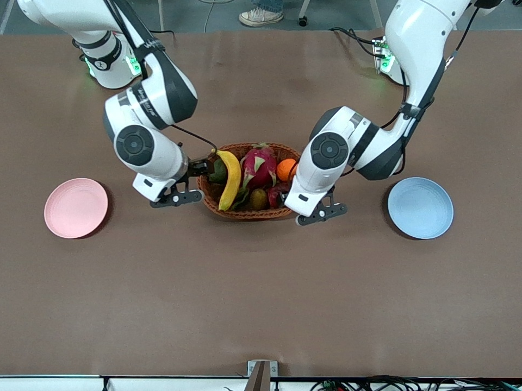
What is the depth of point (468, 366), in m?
0.954
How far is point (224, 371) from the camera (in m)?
0.964
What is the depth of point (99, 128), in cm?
123.5
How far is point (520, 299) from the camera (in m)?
1.013
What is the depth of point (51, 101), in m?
1.278
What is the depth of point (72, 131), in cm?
123.8
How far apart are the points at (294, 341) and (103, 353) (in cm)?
52.7
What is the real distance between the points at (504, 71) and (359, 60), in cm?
52.5
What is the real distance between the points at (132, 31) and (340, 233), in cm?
77.2
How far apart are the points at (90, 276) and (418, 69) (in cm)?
100.3
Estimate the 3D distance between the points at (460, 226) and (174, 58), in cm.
113.2
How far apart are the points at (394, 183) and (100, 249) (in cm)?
93.6
